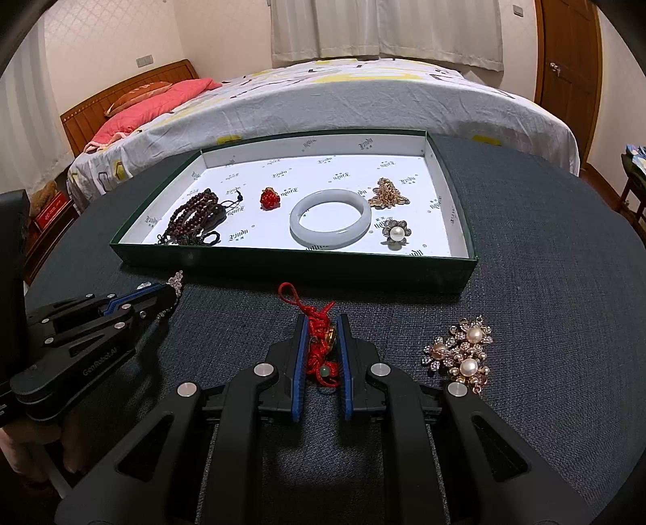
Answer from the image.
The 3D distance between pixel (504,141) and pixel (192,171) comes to 0.577 m.
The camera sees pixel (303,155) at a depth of 0.308 m.
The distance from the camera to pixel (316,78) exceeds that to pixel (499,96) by 0.192 m.
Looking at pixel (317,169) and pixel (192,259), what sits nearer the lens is pixel (192,259).
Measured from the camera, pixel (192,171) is 0.316 m away.
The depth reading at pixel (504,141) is 0.363 m.
